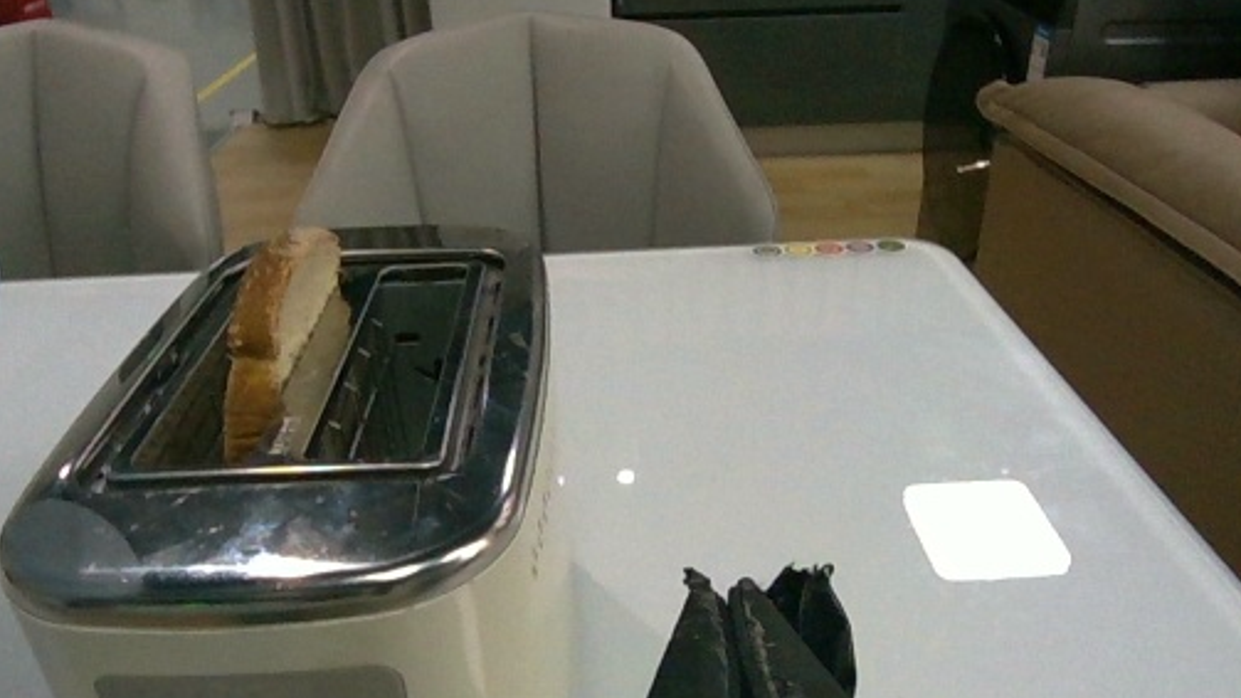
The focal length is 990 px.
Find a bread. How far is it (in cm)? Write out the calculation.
Location: (289, 284)
Endpoints: (222, 439), (315, 227)
Size in the image = sqrt((315 - 222)^2 + (439 - 227)^2) = 232 px
True size: about 8.3 cm
Depth = focal length * true size / size in the image = 990 * 8.3 / 232 = 35.4 cm
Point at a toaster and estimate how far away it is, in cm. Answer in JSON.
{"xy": [299, 647], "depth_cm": 25.5}
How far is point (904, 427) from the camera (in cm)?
63.9
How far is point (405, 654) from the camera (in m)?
0.261
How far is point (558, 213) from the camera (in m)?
1.065
